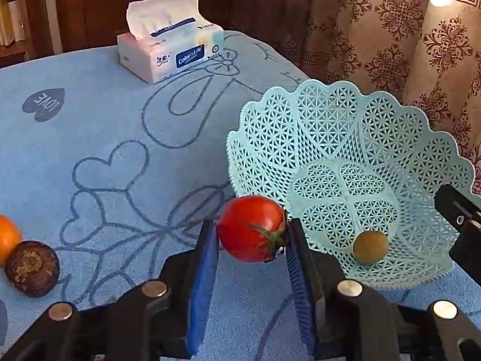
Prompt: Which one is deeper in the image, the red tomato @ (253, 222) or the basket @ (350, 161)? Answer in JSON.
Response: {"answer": "basket"}

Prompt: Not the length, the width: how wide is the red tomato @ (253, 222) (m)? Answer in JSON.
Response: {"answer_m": 0.025}

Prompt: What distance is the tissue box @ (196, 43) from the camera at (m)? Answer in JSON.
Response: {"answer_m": 0.404}

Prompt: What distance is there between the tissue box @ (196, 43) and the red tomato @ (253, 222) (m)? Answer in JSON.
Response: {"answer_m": 0.344}

